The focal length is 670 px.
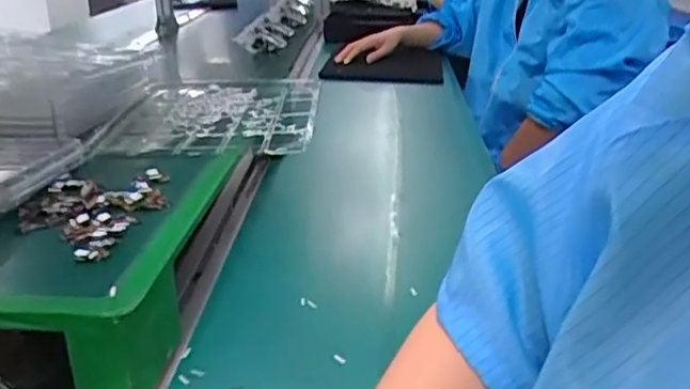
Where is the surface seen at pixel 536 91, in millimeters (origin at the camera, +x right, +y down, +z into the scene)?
(343, -185, 1195)

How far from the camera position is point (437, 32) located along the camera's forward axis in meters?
1.456

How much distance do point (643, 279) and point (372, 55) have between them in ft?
3.746

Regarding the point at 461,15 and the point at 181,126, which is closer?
the point at 181,126

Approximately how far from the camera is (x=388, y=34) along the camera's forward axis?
1.383 metres

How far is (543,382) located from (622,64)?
963mm

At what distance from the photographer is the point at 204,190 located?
56.3cm

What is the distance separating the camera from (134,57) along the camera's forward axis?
2.626ft

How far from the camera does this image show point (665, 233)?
24.1 cm

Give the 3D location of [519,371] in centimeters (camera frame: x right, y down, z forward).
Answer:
(8.7, 8.8, 33.3)

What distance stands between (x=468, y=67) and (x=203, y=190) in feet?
2.973

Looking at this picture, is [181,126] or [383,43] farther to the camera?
[383,43]

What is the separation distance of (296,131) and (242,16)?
174.3cm

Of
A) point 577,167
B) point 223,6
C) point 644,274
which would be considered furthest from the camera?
point 223,6

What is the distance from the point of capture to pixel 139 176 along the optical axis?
58.1 cm

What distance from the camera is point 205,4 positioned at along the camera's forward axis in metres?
2.272

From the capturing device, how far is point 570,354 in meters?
0.268

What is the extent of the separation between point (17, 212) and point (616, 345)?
45.5 centimetres

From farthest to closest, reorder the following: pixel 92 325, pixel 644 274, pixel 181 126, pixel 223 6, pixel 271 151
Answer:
pixel 223 6 > pixel 181 126 > pixel 271 151 > pixel 92 325 > pixel 644 274

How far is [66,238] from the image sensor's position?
49.2cm

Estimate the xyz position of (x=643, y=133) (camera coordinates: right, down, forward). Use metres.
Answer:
(0.111, -0.023, 0.248)

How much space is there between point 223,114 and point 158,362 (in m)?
0.353

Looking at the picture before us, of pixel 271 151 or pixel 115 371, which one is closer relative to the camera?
pixel 115 371
